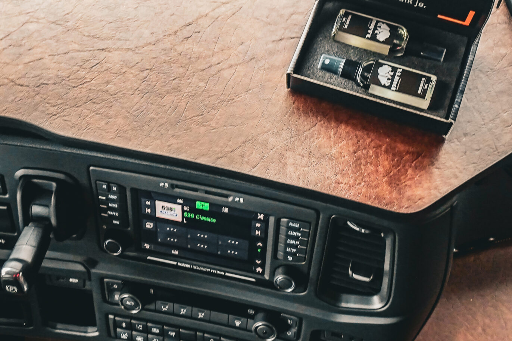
<question>will need to grip the perfume bottle seen at column 384, row 80, how wide is it</question>
<answer>About 3.5 centimetres</answer>
<question>How far into the scene is the black gift box seen at column 393, row 2, counting from the camera?</question>
<answer>About 78.9 centimetres</answer>
<question>Quick one: depth of the perfume bottle seen at column 384, row 80?</question>
<answer>About 79.6 centimetres</answer>
<question>How long would the perfume bottle seen at column 384, row 80 be if I held it up to a ruler?</question>
<answer>About 11.3 centimetres</answer>
